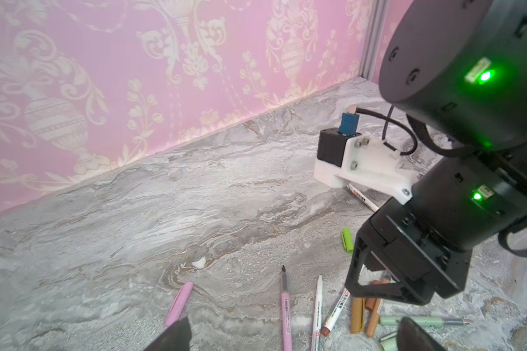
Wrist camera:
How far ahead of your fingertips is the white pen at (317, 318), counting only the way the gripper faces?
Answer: Around 14.6 cm to go.
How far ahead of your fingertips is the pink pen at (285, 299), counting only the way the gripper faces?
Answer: Around 16.9 cm to go.
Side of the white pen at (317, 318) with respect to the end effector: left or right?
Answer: Right, judging by the image.
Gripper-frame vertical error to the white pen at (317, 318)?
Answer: Move 18.4 cm down.
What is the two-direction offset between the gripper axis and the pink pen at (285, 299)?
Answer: It's 0.8 cm left and 17.4 cm down in the gripper's frame.
